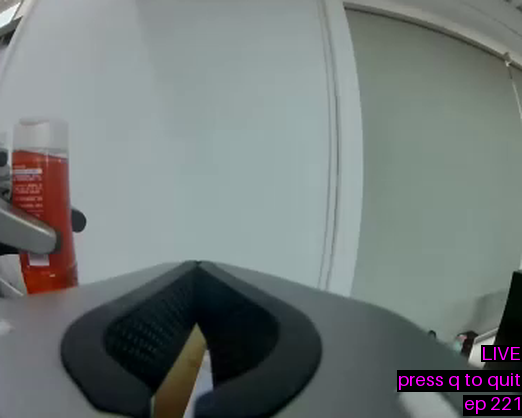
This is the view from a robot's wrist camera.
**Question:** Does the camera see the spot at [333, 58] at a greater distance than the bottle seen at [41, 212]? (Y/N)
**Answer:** Y

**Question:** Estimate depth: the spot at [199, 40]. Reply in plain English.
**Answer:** 75.1 cm from the camera.

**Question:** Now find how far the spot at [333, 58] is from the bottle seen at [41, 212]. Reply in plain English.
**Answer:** Approximately 106.6 cm.

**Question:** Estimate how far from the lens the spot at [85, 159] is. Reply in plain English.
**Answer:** Roughly 72.9 cm from the viewpoint.

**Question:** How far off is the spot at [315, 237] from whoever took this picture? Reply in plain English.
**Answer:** Maybe 83.6 cm.

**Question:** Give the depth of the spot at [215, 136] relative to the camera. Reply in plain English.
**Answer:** Around 78.2 cm.

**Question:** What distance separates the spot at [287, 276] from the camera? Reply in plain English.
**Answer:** Close to 83.0 cm.

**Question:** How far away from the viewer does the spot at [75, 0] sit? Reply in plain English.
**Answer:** Roughly 63.2 cm.

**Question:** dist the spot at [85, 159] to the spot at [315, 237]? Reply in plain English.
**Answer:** 103.9 cm or so.

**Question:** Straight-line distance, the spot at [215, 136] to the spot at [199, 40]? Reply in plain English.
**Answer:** Best guess: 49.0 cm.

